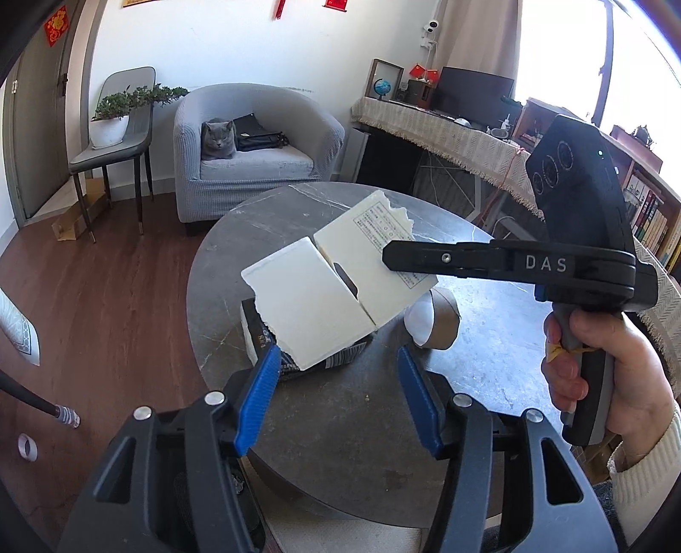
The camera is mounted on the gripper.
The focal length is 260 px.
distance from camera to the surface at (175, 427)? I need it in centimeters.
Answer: 6.1
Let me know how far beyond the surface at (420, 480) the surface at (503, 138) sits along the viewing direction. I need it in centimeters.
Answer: 64.3
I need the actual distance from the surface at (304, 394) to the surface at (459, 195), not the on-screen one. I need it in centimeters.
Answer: 162.7
